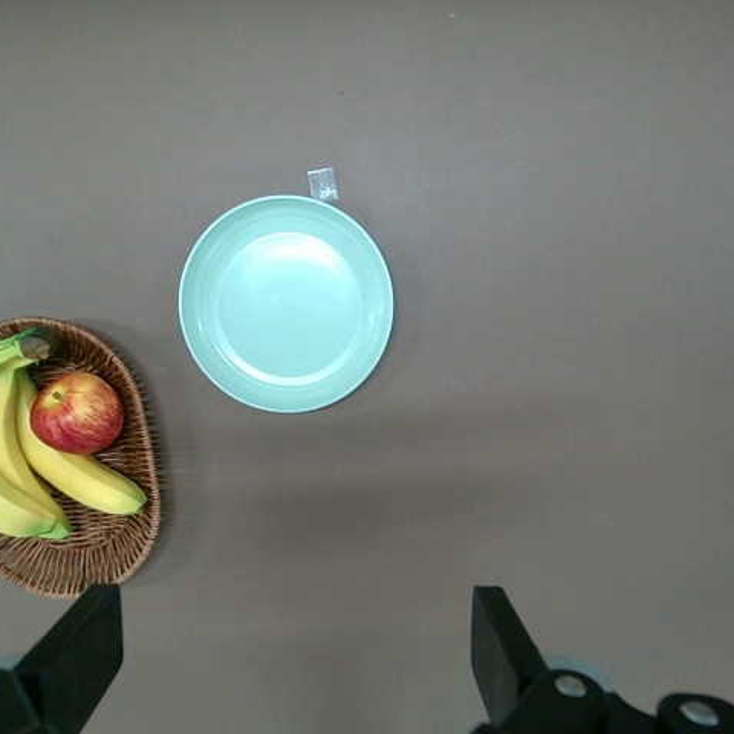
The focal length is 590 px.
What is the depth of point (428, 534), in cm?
58.9
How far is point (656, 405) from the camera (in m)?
0.557
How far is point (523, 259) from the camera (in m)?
0.543
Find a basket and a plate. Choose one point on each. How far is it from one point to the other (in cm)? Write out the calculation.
Basket: pixel (106, 546), depth ≈ 58.6 cm
Plate: pixel (286, 291), depth ≈ 55.5 cm
Offset across the image ≈ 30.8 cm
Depth offset = 58.6 - 55.5 = 3.1 cm
Distance = √(offset across the image² + depth offset²) = √(30.8² + 3.1²) = 31.0 cm
